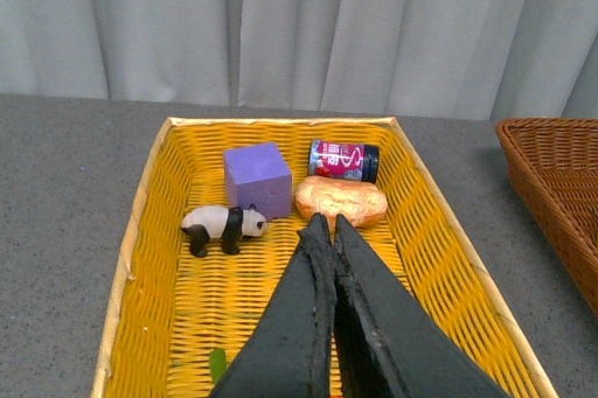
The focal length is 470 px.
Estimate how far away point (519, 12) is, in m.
0.631
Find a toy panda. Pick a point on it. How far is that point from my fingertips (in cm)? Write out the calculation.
Where the fingertips would meet: at (326, 229), depth ≈ 10.2 cm
Toy panda: at (204, 224), depth ≈ 43.4 cm
Forward = object depth - fingertip depth = 43.4 - 10.2 = 33.2 cm
Right of the fingertips ≈ -7.9 cm
Down from the fingertips ≈ 5.6 cm
Total distance = √(forward² + right² + down²) = √(33.2² + (-7.9)² + 5.6²) = 34.6 cm
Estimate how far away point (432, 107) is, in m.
0.711
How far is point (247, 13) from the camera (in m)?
0.616
